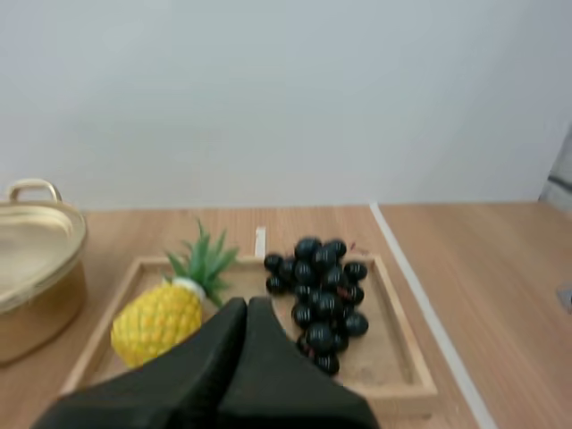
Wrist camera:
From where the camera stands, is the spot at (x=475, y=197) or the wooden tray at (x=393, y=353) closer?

Looks like the wooden tray at (x=393, y=353).

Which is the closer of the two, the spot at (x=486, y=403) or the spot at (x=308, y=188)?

The spot at (x=486, y=403) is nearer.

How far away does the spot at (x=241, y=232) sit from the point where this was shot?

Looks like 45.0 cm.

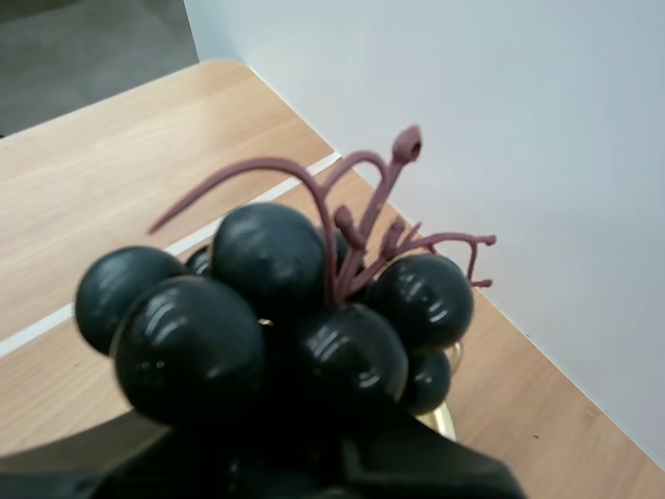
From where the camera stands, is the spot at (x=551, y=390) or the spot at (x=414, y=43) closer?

Looks like the spot at (x=414, y=43).

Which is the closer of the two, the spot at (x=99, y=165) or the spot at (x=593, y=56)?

The spot at (x=593, y=56) is nearer.

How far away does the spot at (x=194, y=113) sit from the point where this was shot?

Looks like 45.8 cm.

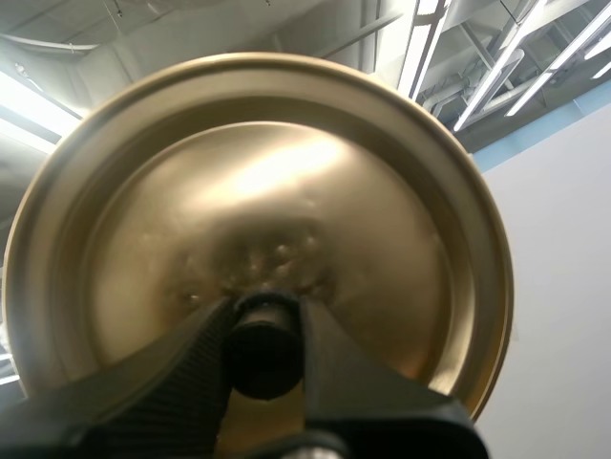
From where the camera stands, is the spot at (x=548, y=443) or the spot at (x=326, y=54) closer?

Looks like the spot at (x=548, y=443).

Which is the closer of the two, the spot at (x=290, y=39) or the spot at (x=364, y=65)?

The spot at (x=290, y=39) is nearer.

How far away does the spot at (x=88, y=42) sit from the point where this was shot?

Looks like 152.7 cm.

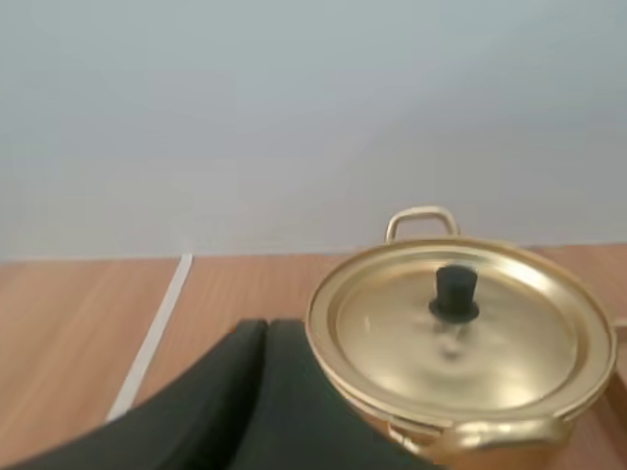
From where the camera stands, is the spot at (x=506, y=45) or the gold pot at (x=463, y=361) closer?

Looks like the gold pot at (x=463, y=361).

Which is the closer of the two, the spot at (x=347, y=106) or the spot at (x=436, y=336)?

The spot at (x=436, y=336) is nearer.

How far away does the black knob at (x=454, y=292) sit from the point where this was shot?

Looks like 29.0 cm.

